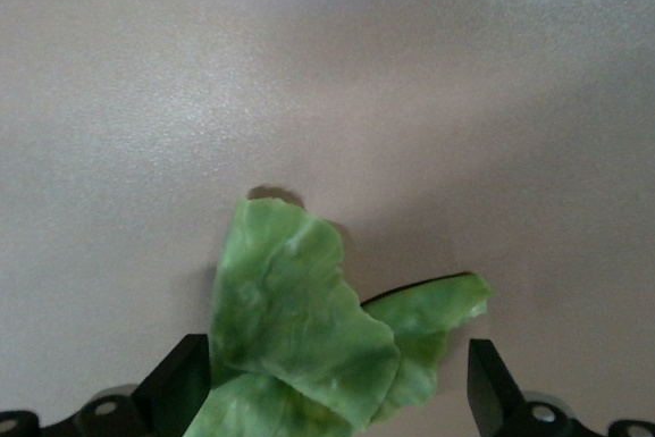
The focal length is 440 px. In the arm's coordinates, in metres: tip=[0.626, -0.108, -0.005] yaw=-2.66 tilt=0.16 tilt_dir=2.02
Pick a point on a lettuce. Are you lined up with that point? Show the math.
Lettuce: pixel (305, 341)
Spot straight below the gripper: (339, 359)
Offset right in the picture: about -0.009 m
Offset up in the picture: about 0.023 m
Picture right, in the arm's axes = (cos(yaw), sin(yaw)) = (cos(-2.66), sin(-2.66)) = (-0.886, -0.463)
Picture up, in the arm's axes = (-sin(yaw), cos(yaw)) = (0.463, -0.886)
Move = offset right * picture right + offset up * picture up = -0.009 * (-0.886, -0.463) + 0.023 * (0.463, -0.886) = (0.019, -0.016) m
Target = tip + move = (0.626, -0.108) + (0.019, -0.016) = (0.645, -0.124) m
Length of the move = sqrt(0.019^2 + (-0.016)^2) = 0.025 m
Lined up (within 0.02 m)? 0.025 >= 0.02, so no
